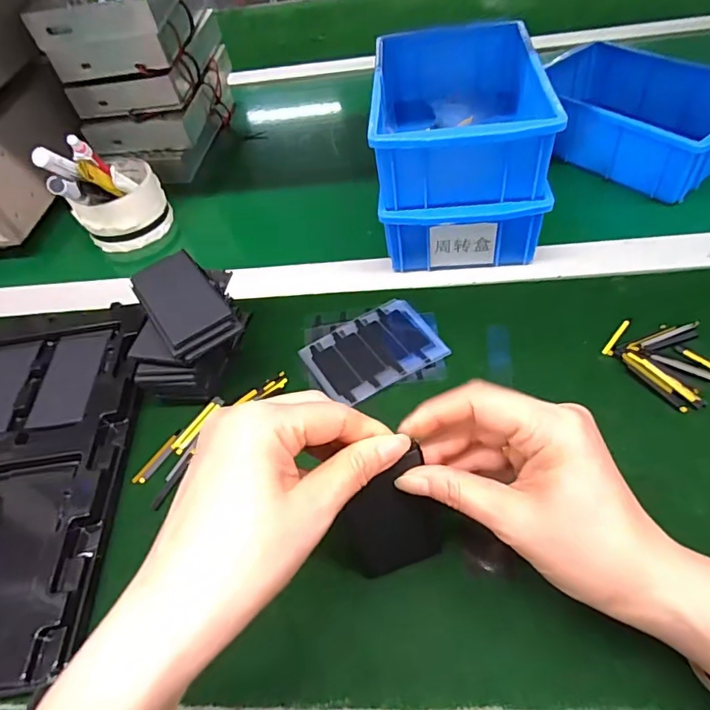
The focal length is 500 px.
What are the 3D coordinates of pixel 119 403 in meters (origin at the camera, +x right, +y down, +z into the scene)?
(-0.172, 0.035, 0.371)

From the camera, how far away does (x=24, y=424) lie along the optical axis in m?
0.376

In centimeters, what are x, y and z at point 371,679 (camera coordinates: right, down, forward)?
(0.9, 16.9, 26.0)

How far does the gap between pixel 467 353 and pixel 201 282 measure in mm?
203

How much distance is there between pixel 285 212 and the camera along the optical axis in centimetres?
75.9

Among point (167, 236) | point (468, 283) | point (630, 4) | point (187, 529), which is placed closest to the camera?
point (187, 529)

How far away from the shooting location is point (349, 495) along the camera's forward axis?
0.214 metres

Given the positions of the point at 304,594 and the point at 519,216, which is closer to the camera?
the point at 304,594

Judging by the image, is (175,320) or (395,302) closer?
(175,320)

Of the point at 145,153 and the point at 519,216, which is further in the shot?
the point at 145,153

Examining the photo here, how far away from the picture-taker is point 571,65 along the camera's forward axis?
557mm

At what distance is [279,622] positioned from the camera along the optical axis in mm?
280

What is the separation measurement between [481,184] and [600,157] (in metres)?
0.202

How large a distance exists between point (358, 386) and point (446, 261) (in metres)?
0.144

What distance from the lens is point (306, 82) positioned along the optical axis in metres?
0.693

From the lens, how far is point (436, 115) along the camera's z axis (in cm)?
44.9

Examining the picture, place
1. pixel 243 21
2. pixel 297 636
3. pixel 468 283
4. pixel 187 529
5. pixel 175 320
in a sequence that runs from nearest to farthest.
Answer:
pixel 187 529
pixel 297 636
pixel 175 320
pixel 468 283
pixel 243 21

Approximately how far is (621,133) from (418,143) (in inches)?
9.40

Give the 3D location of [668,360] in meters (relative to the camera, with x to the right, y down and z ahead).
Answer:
(0.222, 0.004, 0.343)

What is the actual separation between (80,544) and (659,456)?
36.3 cm

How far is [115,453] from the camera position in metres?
0.352

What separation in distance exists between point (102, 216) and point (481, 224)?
360 mm

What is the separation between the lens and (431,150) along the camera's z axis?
0.347 meters
